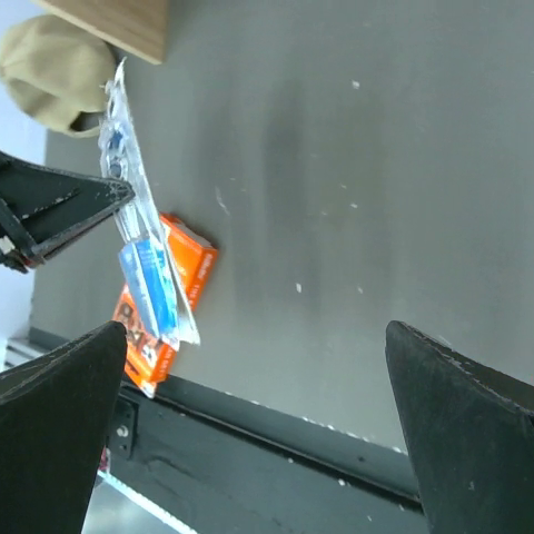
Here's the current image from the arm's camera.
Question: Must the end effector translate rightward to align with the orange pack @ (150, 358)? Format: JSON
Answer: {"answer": false}

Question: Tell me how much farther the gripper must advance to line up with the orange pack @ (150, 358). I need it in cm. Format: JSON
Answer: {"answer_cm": 16.1}

